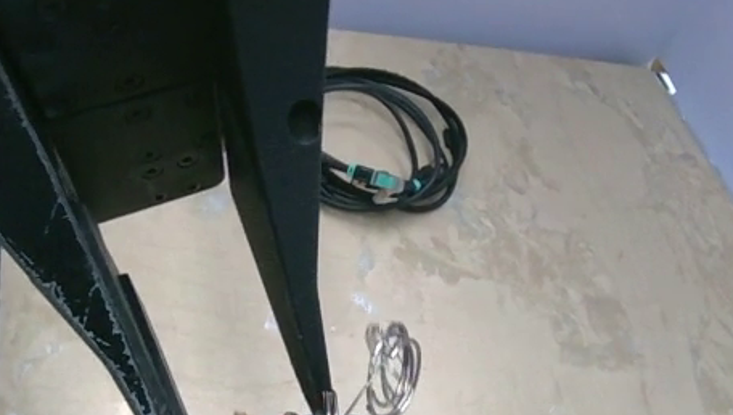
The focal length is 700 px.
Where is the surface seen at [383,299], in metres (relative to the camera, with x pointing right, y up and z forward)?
(0.012, -0.071, 0.526)

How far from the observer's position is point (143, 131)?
16.7cm

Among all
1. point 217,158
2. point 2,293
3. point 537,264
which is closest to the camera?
point 217,158

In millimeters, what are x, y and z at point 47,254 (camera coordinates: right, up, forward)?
(-64, -9, 136)

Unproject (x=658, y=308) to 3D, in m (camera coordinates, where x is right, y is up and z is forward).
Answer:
(0.257, -0.089, 0.617)

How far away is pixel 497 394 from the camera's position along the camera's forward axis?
19.85 inches

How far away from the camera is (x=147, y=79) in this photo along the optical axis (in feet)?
0.51

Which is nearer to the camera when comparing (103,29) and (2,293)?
(103,29)

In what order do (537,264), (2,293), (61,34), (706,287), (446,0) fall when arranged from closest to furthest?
1. (61,34)
2. (2,293)
3. (537,264)
4. (706,287)
5. (446,0)

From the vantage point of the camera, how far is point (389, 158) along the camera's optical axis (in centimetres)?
62.7

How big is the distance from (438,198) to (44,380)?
34.0cm

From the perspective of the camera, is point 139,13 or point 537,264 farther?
point 537,264

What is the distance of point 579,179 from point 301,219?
0.59 metres

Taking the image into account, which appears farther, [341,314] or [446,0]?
[446,0]

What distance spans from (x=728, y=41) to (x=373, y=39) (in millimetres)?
412

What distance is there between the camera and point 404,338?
19.94 inches

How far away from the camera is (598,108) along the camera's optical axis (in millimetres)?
791

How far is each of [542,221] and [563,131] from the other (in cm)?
14.2

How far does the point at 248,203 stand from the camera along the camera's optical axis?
0.16 metres

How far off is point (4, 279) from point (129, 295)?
32.9cm

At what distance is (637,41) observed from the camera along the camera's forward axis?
890mm

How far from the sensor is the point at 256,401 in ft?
1.45

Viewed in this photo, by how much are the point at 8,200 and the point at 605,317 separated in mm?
540
